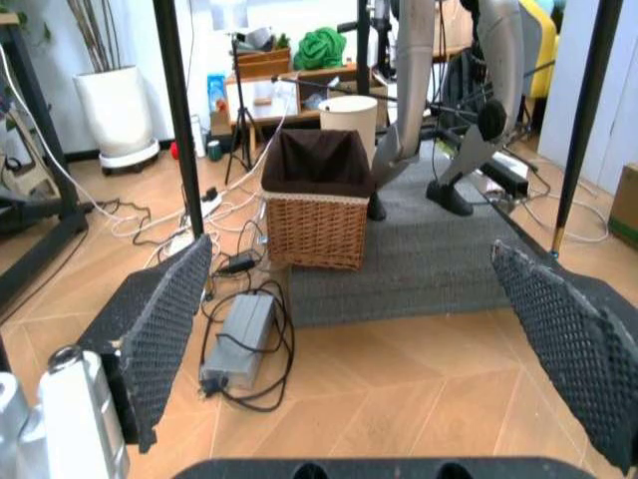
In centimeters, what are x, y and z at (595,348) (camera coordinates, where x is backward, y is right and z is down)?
(-8.5, 7.5, 2.2)

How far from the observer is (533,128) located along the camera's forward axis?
2.094 m

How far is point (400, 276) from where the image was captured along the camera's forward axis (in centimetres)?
98.1

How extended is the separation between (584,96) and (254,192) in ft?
4.773

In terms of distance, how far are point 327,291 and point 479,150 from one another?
0.627 meters

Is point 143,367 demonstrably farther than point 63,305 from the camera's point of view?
No

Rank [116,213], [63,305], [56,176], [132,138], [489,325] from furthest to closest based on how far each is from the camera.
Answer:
[132,138]
[116,213]
[56,176]
[63,305]
[489,325]

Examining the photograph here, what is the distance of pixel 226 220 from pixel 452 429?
4.008ft

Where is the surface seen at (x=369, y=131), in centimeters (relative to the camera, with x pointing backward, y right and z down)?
(-136.1, 22.3, -33.9)

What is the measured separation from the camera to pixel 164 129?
8.366ft

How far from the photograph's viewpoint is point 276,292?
115.4 centimetres

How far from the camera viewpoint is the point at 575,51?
163.9cm

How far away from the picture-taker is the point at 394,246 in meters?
1.094

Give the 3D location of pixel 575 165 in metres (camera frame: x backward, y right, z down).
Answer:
(-1.015, 0.824, -0.174)

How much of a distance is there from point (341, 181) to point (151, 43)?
1.881 m

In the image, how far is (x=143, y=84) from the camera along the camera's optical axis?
2.263m

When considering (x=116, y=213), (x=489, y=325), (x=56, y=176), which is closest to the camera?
(x=489, y=325)

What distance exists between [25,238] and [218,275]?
3.891 feet

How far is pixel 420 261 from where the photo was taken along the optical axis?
40.23 inches

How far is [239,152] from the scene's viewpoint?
93.98 inches

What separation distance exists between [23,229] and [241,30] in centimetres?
142.9

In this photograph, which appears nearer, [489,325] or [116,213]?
[489,325]

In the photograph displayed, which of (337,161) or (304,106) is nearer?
(337,161)
